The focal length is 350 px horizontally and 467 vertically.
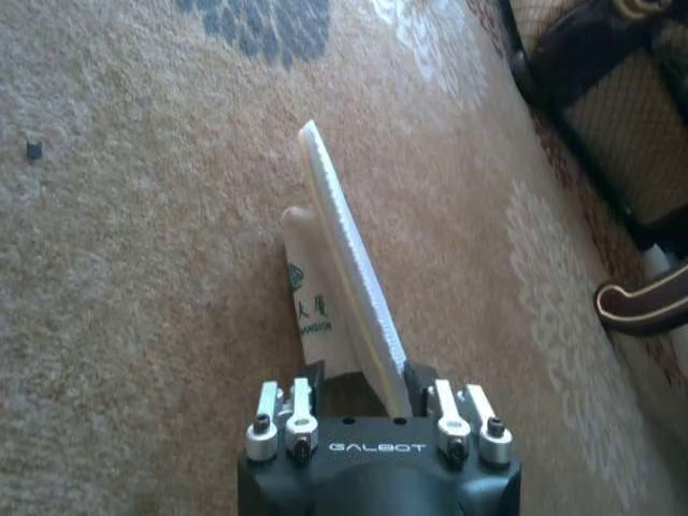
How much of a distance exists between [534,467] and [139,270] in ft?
1.354

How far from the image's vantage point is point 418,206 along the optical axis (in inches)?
15.96

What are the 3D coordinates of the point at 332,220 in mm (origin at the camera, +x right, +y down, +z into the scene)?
(-8, -18, 208)

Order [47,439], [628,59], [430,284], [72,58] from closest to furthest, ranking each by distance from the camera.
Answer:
[47,439] → [72,58] → [430,284] → [628,59]

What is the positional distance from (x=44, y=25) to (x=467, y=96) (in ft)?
1.975

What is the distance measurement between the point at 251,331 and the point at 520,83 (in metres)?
0.972

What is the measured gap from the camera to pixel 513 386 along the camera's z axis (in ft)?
1.346

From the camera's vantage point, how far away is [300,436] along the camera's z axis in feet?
0.400

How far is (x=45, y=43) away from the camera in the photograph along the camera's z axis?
0.665 ft

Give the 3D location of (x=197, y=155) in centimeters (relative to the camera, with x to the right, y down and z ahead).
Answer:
(-10.4, -5.5, 24.2)

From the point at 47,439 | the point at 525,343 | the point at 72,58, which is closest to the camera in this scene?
the point at 47,439

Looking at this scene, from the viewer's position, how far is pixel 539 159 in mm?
818

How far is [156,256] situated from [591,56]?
1048mm

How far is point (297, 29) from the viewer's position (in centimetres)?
36.7

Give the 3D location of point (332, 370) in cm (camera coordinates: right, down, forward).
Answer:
(-1.0, 5.5, 23.5)

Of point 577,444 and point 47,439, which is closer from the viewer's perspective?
point 47,439

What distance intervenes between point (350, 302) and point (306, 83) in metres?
0.211

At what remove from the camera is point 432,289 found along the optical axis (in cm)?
37.0

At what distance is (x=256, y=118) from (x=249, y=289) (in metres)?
0.116

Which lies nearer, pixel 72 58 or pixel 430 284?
pixel 72 58

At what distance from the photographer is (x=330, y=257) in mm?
231

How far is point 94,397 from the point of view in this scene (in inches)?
6.46

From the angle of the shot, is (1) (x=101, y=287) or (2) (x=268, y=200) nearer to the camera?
(1) (x=101, y=287)
